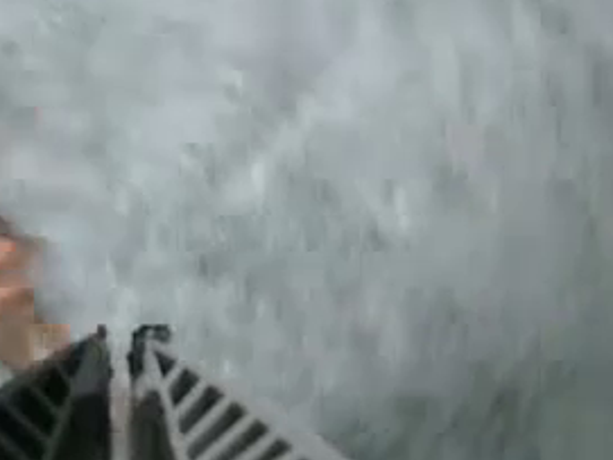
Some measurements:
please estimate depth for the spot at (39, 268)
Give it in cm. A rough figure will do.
15 centimetres
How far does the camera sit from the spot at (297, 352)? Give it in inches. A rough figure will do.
6 inches
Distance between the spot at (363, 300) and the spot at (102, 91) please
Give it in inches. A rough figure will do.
2 inches
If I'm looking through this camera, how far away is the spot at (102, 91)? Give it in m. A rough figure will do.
0.16 metres
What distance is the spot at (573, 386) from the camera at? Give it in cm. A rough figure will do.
18 centimetres
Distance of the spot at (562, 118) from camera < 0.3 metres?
yes
